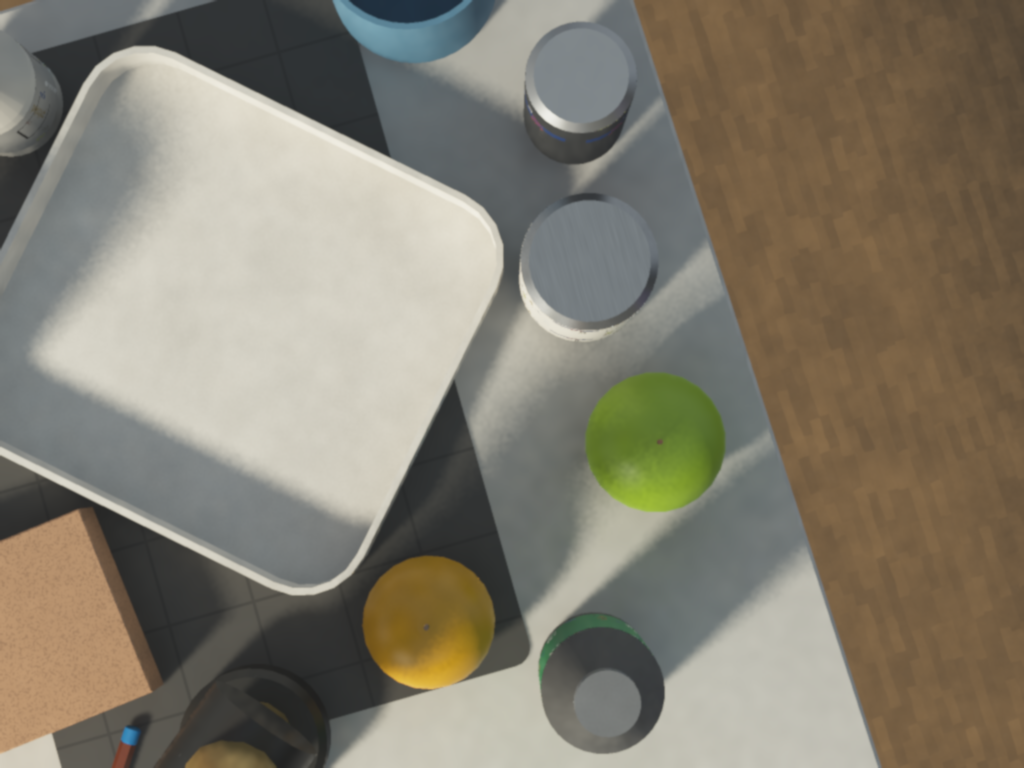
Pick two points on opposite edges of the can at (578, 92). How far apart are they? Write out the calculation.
Physical size ≈ 5.1 cm
Opposite edges: (525, 75), (628, 109)
Size in pixels = √((628 − 525)² + (109 − 75)²) = 108 px
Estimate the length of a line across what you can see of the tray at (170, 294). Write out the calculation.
Physical size ≈ 23.7 cm
Opposite edges: (16, 218), (431, 423)
Size in pixels = √((431 − 16)² + (423 − 218)²) = 463 px
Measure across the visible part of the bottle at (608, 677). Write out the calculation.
Physical size ≈ 5.7 cm
Opposite edges: (544, 710), (653, 656)
Size in pixels = √((653 − 544)² + (710 − 656)²) = 122 px
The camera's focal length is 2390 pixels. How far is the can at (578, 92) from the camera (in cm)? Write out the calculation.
Depth = focal length × physical size ÷ size in pixels = 2390 × 5.1 ÷ 108 = 112.9 cm
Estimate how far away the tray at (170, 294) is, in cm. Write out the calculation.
Depth = focal length × physical size ÷ size in pixels = 2390 × 23.7 ÷ 463 = 122.3 cm
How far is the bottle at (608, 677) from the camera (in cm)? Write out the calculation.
Depth = focal length × physical size ÷ size in pixels = 2390 × 5.7 ÷ 122 = 111.7 cm
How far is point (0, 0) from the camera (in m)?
2.152
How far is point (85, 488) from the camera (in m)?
1.222
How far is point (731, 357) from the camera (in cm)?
126.0
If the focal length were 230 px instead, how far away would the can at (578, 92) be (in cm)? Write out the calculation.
Depth = focal length × physical size ÷ size in pixels = 230 × 5.1 ÷ 108 = 10.9 cm
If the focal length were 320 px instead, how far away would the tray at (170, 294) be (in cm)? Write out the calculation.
Depth = focal length × physical size ÷ size in pixels = 320 × 23.7 ÷ 463 = 16.4 cm
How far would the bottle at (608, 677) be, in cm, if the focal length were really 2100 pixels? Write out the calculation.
Depth = focal length × physical size ÷ size in pixels = 2100 × 5.7 ÷ 122 = 98.1 cm
